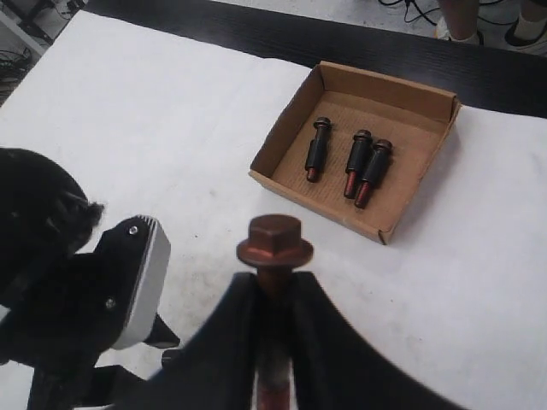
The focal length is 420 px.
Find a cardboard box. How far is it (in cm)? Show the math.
Location: (291, 140)
Edges: (315, 211), (390, 77)
Apparent size = √((390 − 315)² + (211 − 77)²) = 154 px
Physical size ≈ 15.7 cm
Depth = focal length × physical size / apparent size = 420 × 15.7 / 154 = 42.8 cm
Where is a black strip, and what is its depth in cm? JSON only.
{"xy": [256, 38], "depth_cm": 57.5}
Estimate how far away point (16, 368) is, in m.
0.47
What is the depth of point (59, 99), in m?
0.67
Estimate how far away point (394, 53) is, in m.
0.49
